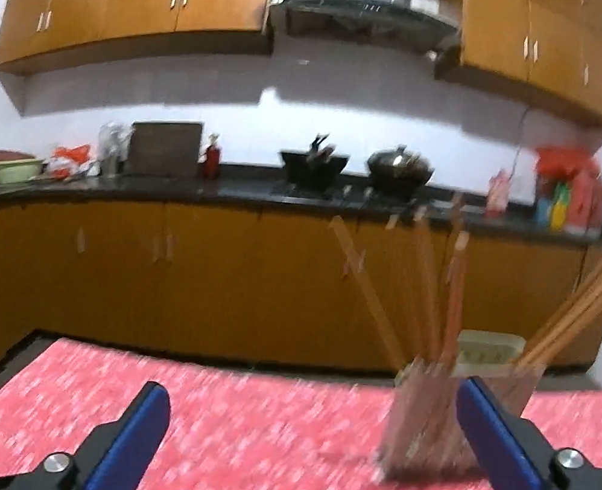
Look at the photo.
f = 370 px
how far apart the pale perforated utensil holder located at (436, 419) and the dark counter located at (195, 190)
Roughly 4.5 feet
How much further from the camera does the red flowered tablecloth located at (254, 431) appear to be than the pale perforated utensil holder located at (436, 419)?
Roughly 0.3 feet
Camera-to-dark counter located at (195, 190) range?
Roughly 4.8 feet
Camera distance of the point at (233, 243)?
Roughly 4.7 feet
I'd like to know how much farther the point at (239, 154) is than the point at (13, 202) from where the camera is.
Roughly 2.0 feet
